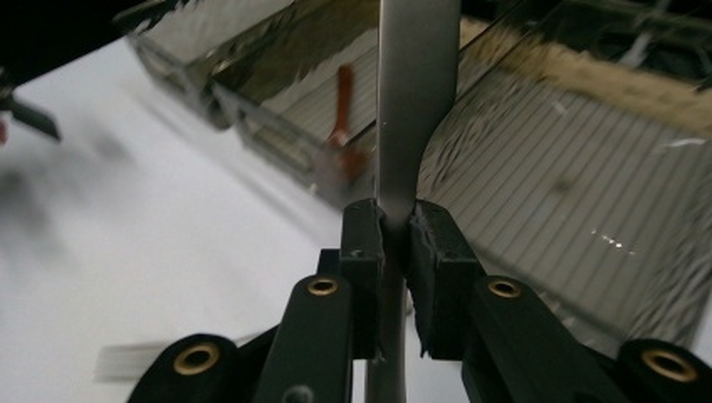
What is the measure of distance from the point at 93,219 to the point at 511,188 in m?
0.357

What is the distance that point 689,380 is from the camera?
0.167 feet

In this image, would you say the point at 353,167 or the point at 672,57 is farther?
the point at 672,57

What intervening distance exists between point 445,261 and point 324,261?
0.028 meters

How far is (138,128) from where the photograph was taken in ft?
1.286

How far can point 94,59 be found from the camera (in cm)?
49.7

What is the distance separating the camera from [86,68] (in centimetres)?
48.7

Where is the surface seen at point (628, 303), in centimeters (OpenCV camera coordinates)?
(16.8, 6.3, 22.3)

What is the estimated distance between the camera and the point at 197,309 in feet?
0.836

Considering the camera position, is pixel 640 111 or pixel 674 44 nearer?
pixel 674 44

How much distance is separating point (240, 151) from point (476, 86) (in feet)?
0.714

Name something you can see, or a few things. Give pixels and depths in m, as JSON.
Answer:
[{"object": "knife", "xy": [415, 93], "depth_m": 0.086}]

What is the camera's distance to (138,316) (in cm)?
25.8

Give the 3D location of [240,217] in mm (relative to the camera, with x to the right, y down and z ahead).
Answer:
(-94, 13, 300)

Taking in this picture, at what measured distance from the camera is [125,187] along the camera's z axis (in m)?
0.341

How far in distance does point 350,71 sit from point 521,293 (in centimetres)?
36.4

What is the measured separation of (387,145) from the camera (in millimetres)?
90

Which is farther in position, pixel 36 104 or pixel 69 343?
pixel 36 104
